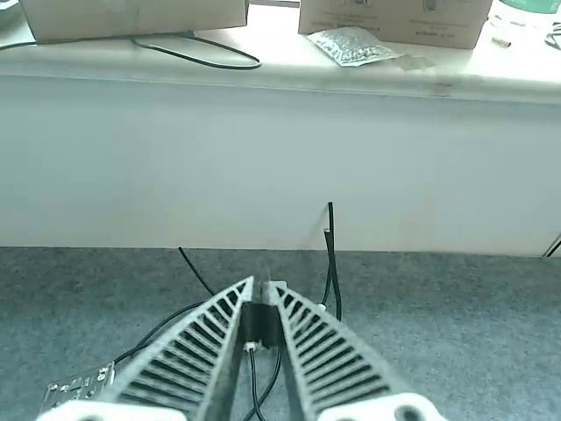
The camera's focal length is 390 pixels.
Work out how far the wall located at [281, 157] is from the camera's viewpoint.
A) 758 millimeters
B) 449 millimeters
B
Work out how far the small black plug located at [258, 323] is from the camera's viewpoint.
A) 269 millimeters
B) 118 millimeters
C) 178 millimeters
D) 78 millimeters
B
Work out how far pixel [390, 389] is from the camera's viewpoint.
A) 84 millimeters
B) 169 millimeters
A
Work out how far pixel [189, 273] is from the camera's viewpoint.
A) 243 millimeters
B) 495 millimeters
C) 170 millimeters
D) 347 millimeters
B
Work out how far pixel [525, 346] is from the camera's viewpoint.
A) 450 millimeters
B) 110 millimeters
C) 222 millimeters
A
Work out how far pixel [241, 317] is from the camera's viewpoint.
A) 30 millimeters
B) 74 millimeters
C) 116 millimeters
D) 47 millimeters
C
